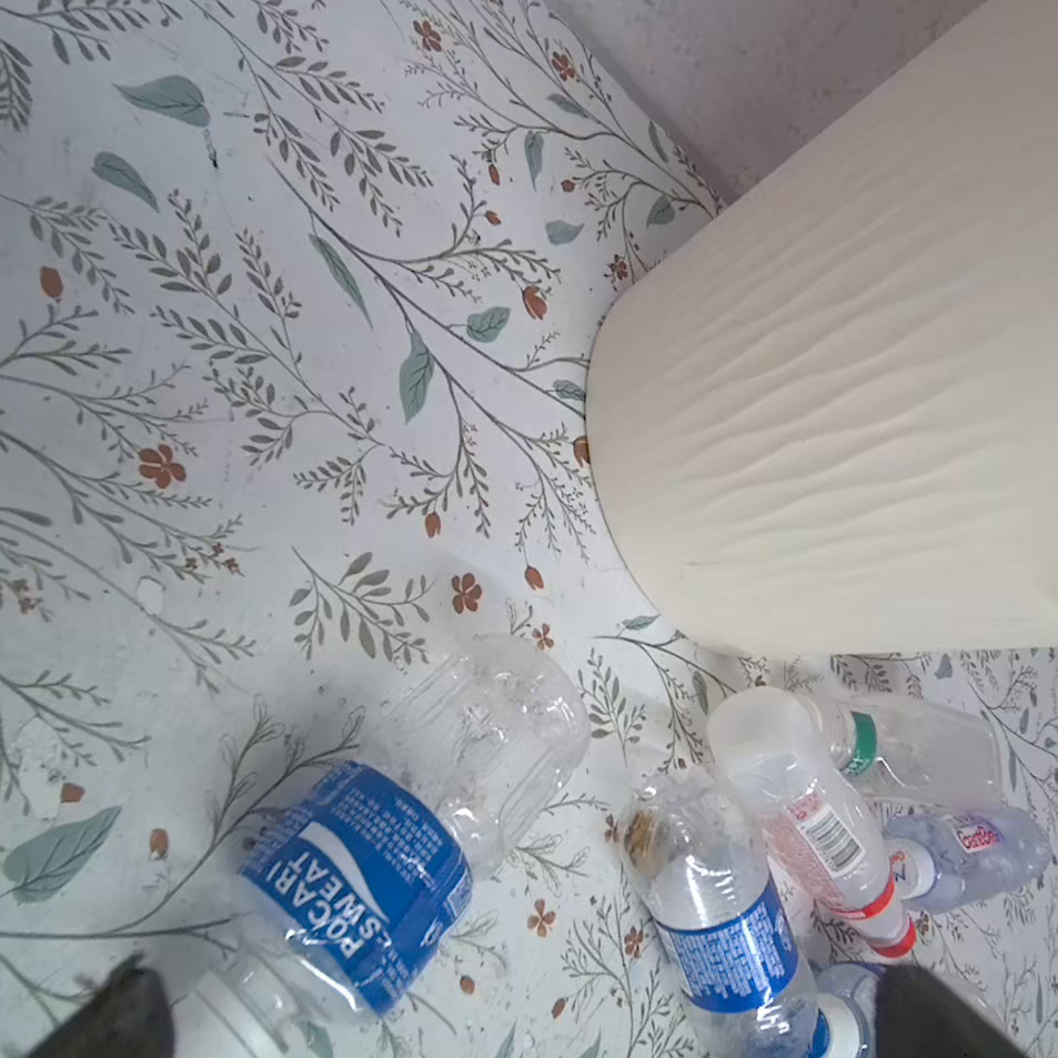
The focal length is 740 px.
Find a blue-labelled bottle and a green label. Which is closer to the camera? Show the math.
Blue-labelled bottle: pixel (354, 883), depth ≈ 21.6 cm
Green label: pixel (865, 725), depth ≈ 43.0 cm
Comparison: 21.6 < 43.0
Answer: blue-labelled bottle
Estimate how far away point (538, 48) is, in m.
0.41
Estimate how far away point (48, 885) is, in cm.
22.2
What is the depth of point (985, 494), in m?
0.25
